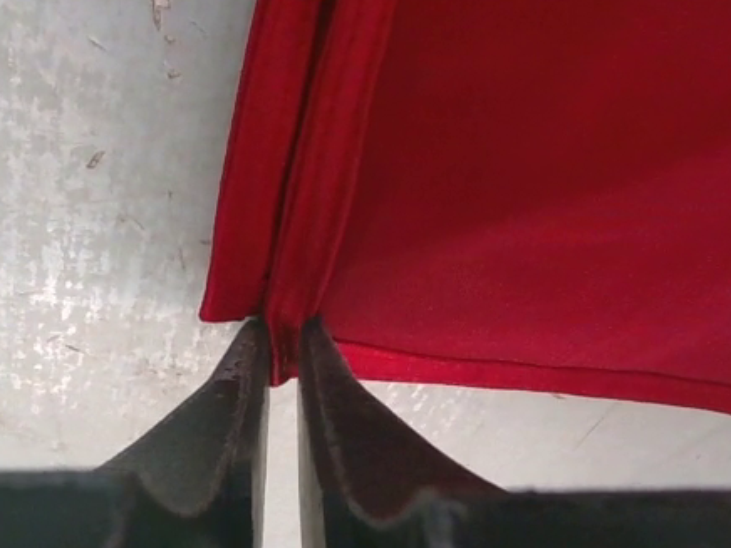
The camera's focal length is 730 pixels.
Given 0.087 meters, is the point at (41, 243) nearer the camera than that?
nope
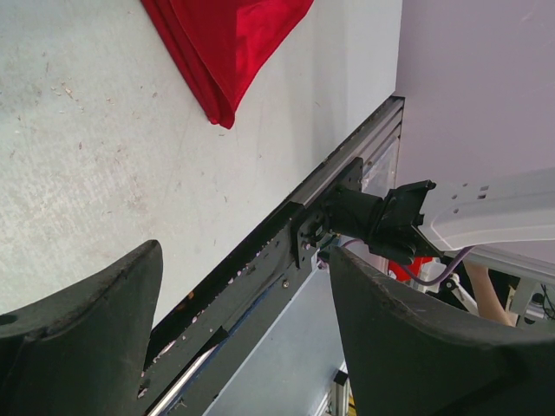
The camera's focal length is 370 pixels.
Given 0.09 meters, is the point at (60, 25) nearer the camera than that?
nope
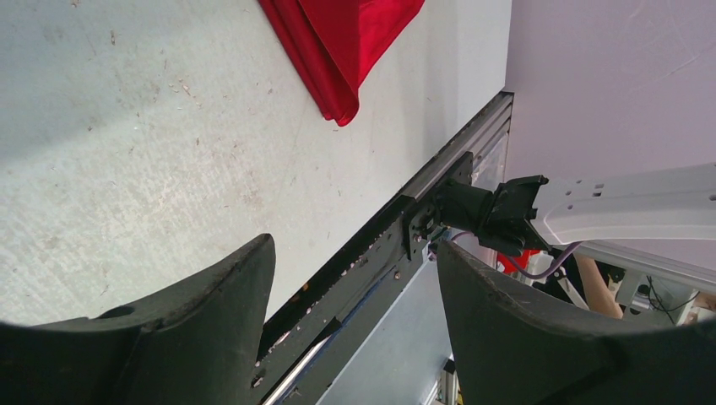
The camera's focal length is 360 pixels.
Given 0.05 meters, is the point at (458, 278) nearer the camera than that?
nope
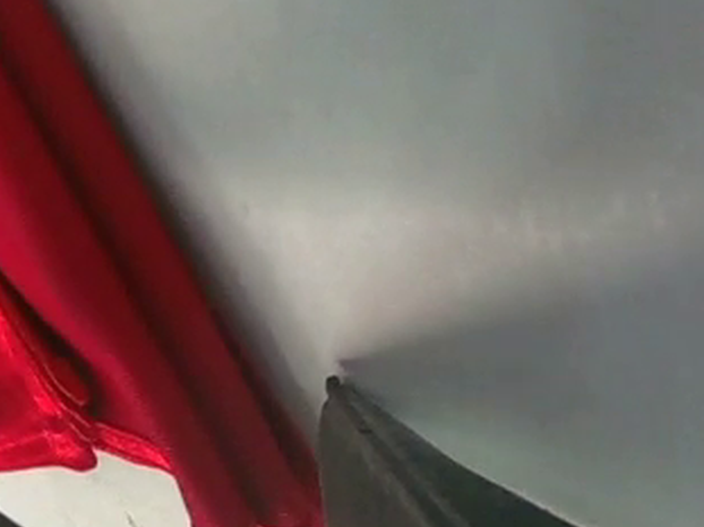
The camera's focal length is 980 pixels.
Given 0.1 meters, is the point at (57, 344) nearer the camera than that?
nope
